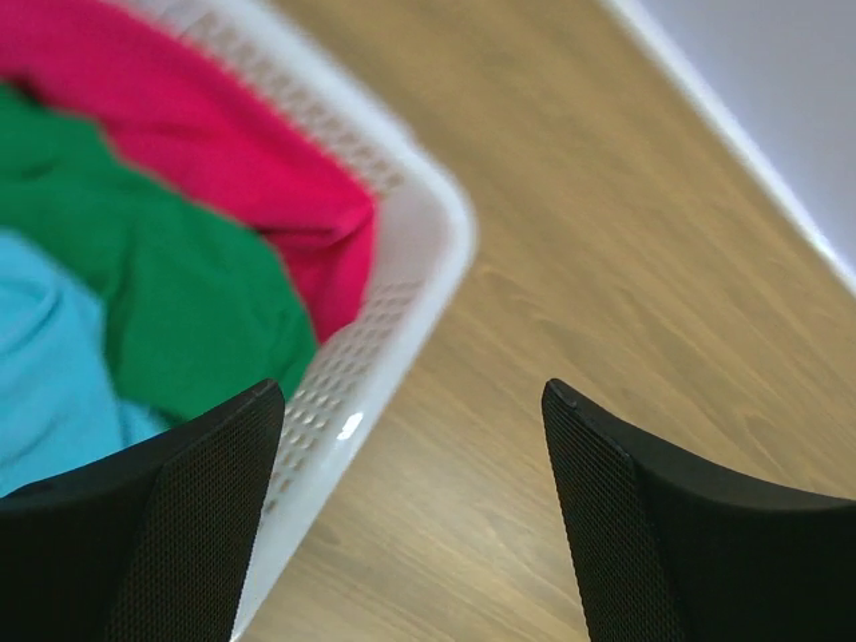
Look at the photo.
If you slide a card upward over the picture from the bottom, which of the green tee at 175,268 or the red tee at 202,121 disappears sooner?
The green tee
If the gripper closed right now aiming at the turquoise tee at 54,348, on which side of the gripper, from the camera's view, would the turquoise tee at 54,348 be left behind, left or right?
Left
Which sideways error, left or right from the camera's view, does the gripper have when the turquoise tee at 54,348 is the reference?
Right
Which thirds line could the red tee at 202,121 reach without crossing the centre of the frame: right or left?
Left
